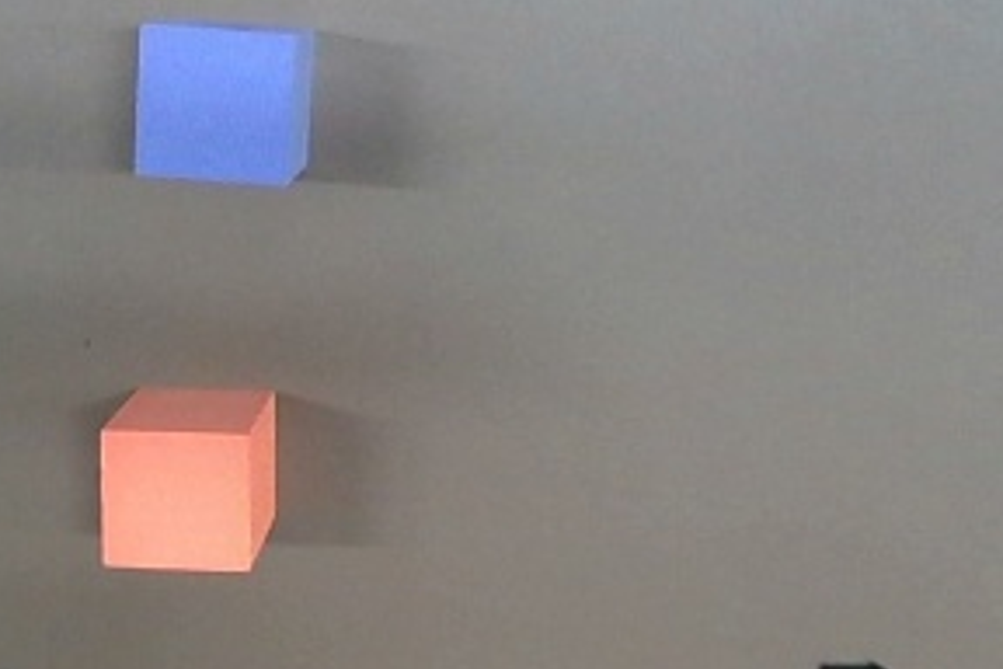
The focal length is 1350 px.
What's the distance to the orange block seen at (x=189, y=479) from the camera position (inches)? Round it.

The orange block seen at (x=189, y=479) sits about 22 in away.

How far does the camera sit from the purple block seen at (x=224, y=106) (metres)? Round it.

Depth: 0.53 m.

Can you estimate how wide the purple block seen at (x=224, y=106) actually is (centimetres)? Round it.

About 7 cm across.

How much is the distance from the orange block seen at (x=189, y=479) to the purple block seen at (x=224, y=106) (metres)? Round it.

About 0.16 m, straight-line.

